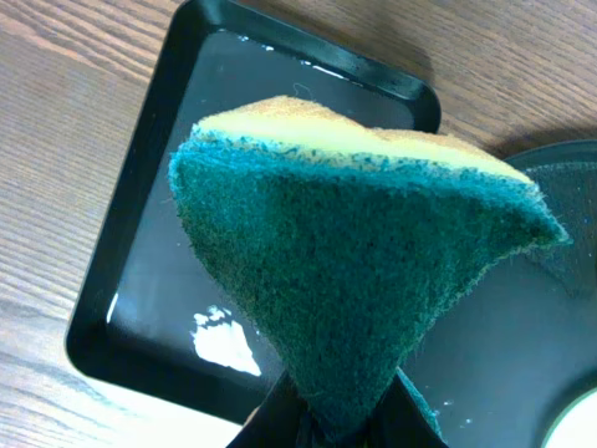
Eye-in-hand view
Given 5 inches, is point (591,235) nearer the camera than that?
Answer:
No.
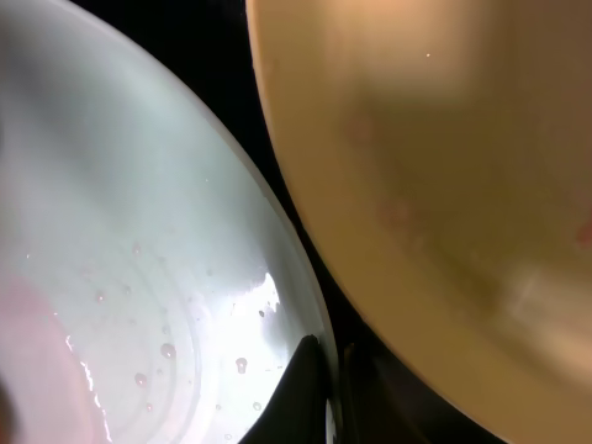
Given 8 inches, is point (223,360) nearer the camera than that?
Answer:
Yes.
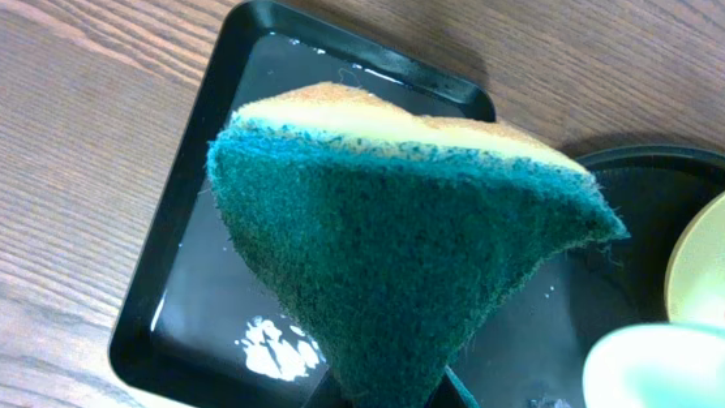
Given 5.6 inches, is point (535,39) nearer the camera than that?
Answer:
No.
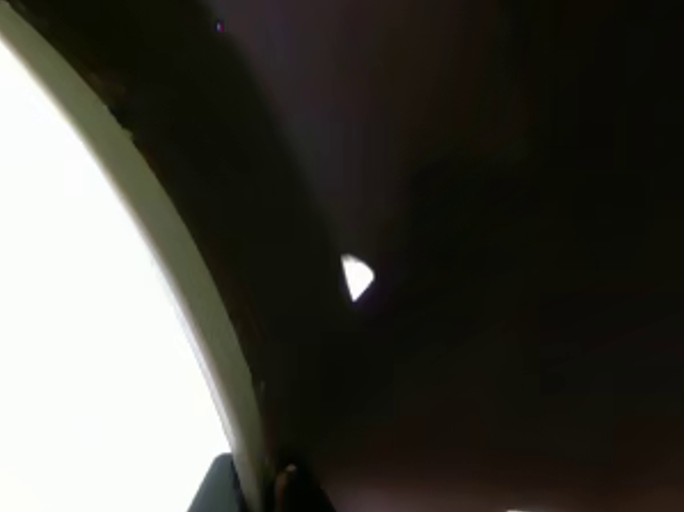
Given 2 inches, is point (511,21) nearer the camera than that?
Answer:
No.
